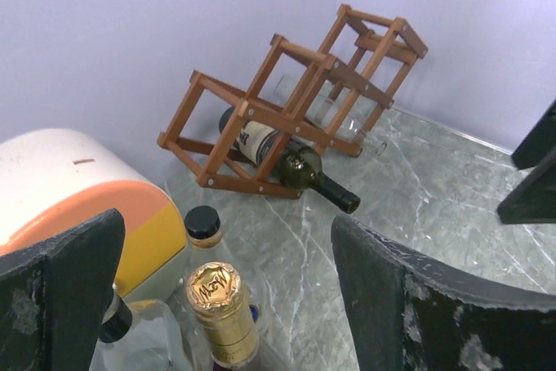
Input: If image x increased to the left instead, would the x of the dark green bottle at (x=298, y=168) minus the x of the black cap at (x=202, y=220) be positive or negative?
1) positive 2) negative
Output: 2
Input: Putting the black cap at (x=202, y=220) into the spot the dark green bottle at (x=298, y=168) currently occupies means moving it which way in the image, right or left?
1) right 2) left
Output: 1
Input: Suppose a lens blur is added that grows stronger with distance from the camera. Which of the black cap at (x=202, y=220) or the dark green bottle at (x=298, y=168) would be more blurred?
1) the dark green bottle 2) the black cap
Output: 1
